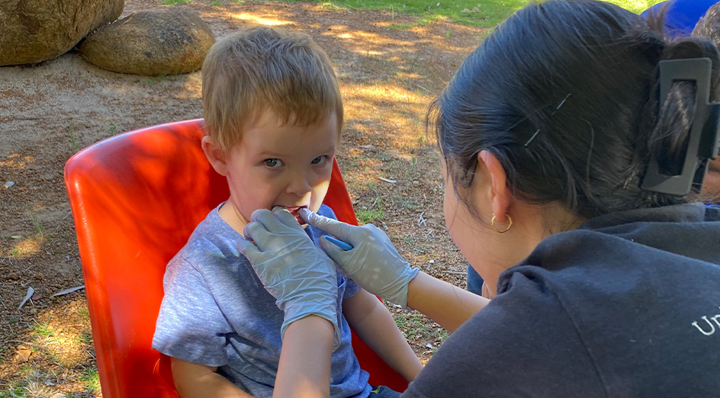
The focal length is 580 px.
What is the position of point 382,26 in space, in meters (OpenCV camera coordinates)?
(0.33, -2.51, 8.40)

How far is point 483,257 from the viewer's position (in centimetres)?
121

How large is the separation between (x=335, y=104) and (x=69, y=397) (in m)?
1.57

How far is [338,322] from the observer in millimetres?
1584

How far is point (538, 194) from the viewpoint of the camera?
1039 millimetres

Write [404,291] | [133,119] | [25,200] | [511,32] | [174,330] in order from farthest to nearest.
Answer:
[133,119], [25,200], [404,291], [174,330], [511,32]

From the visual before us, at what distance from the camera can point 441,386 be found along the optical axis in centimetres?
87

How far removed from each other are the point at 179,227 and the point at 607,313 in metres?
1.20

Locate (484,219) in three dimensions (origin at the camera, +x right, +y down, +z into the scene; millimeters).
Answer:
(248, 42, 1152)

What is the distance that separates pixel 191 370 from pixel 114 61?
15.8 ft

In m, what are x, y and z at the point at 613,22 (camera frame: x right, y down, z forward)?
(0.44, -0.30, 1.00)

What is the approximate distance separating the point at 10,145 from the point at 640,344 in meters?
4.41

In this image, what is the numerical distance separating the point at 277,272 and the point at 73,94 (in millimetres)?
4488

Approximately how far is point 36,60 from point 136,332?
487 cm

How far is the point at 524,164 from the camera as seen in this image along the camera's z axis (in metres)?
1.02

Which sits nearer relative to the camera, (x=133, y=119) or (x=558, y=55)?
(x=558, y=55)

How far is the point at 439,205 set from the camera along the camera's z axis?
385 cm

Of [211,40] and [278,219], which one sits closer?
[278,219]

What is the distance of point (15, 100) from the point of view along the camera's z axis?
16.0 ft

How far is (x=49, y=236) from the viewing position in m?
3.12

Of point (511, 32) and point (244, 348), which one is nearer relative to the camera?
point (511, 32)

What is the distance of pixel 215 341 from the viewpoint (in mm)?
1362

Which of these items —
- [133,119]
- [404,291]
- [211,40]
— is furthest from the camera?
[211,40]
